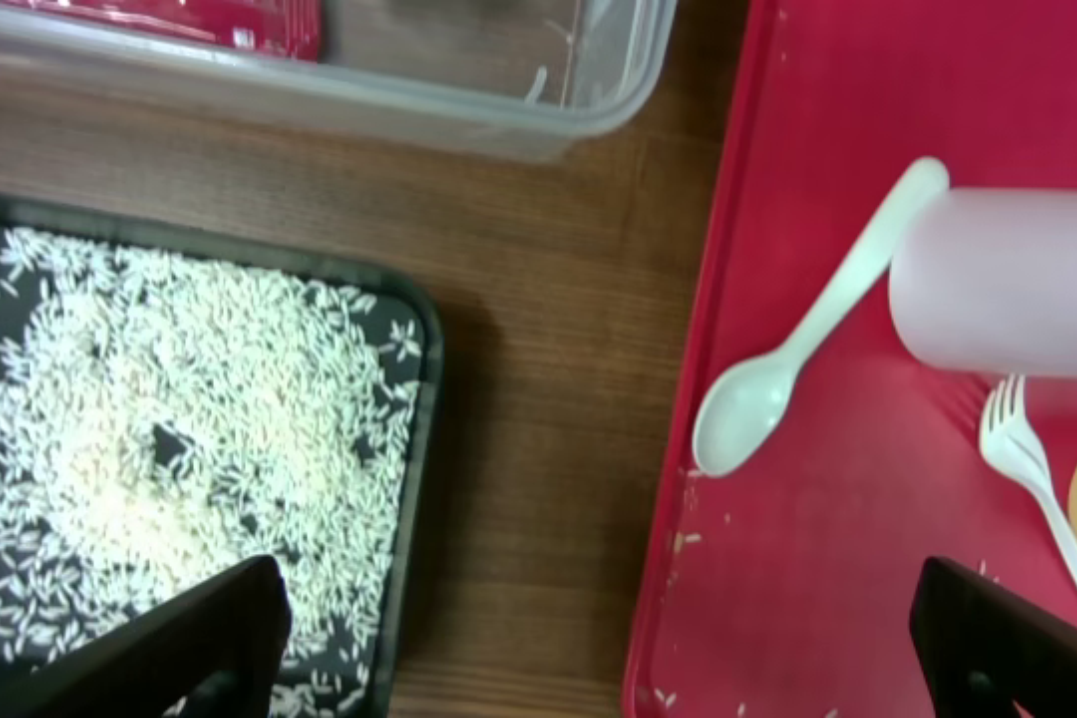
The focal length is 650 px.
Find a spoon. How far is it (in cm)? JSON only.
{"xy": [748, 397], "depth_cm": 26.0}
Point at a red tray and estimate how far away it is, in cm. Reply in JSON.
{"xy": [1058, 92], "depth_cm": 28.1}
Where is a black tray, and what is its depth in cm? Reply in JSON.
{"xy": [2, 210], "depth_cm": 21.0}
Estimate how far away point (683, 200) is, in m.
0.258
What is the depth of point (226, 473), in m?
0.230
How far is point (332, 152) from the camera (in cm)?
23.1
